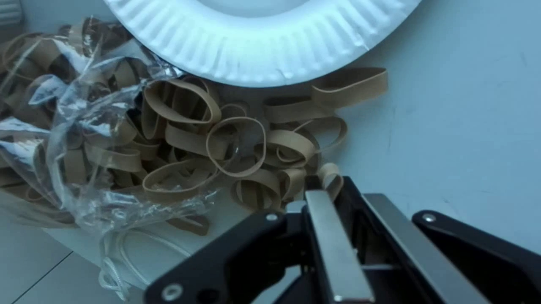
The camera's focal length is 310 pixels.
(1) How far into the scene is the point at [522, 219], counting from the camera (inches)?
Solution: 8.7 inches
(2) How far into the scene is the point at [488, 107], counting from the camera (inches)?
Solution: 7.7 inches
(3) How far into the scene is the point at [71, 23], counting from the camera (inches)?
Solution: 10.3 inches
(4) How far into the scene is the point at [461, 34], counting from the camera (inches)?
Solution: 7.2 inches
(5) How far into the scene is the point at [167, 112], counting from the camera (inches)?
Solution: 8.6 inches
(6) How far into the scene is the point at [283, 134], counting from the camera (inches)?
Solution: 8.6 inches
